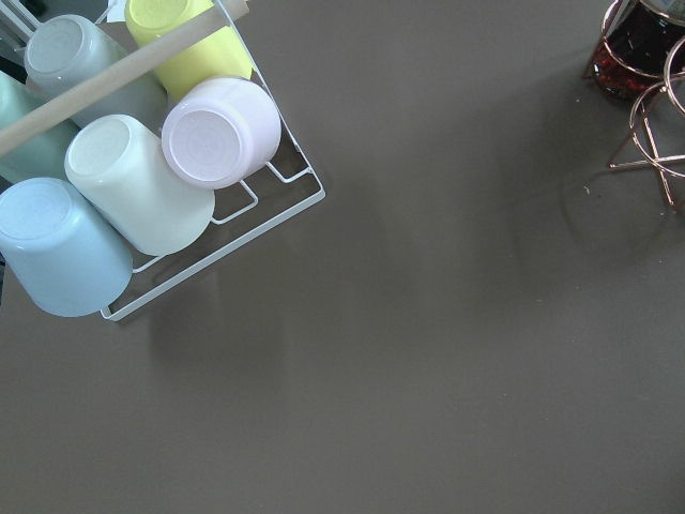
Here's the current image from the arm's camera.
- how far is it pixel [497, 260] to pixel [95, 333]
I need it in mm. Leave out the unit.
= 363
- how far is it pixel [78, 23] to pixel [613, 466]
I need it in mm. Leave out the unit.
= 492
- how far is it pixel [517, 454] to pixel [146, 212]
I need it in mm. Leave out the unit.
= 320
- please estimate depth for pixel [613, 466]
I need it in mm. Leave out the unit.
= 363
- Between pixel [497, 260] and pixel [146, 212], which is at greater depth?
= pixel [497, 260]
